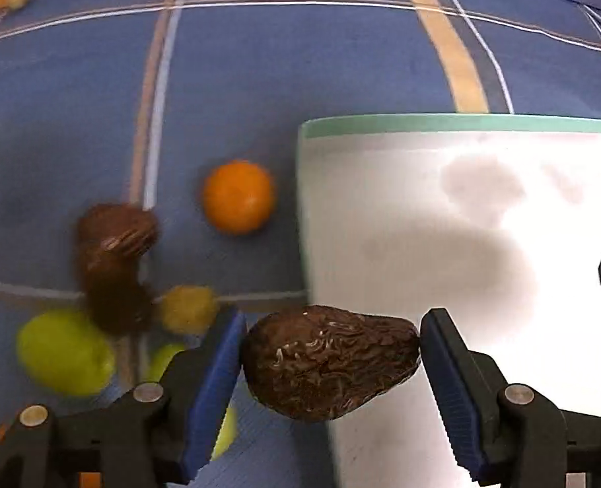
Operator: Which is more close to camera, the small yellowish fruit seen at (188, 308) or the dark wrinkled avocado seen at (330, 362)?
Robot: the dark wrinkled avocado
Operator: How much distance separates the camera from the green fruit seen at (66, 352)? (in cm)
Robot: 15.3 centimetres
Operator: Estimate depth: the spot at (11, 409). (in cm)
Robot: 16.6 centimetres
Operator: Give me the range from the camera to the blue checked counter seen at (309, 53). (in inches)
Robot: 10.0 inches
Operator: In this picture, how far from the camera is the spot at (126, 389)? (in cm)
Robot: 17.8 centimetres
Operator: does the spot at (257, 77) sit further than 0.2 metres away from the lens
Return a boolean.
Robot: true
